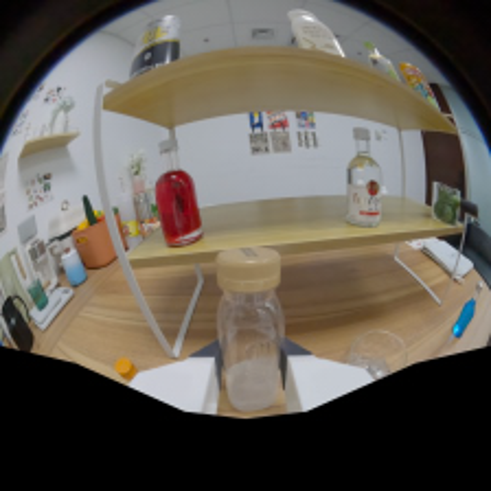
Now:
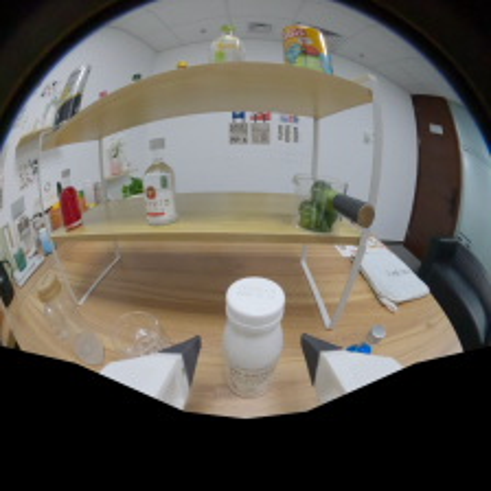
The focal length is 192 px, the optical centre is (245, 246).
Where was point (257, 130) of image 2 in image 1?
[277, 138]
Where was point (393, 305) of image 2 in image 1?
[461, 278]
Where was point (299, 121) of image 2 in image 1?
[315, 126]
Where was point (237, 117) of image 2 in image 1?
[256, 126]
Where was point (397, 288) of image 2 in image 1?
[459, 265]
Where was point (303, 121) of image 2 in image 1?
[319, 126]
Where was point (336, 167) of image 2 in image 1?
hidden
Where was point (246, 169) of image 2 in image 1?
[271, 179]
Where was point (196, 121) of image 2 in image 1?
[214, 134]
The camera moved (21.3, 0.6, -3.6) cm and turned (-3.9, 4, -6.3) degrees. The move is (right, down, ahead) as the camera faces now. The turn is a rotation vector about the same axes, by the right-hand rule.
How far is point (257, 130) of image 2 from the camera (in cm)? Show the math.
In image 1: (277, 138)
Lens distortion: too large to triangulate
Depth ~ 167.7 cm
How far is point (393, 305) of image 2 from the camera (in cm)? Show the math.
In image 1: (461, 278)
Lens distortion: too large to triangulate
Depth ~ 27.1 cm
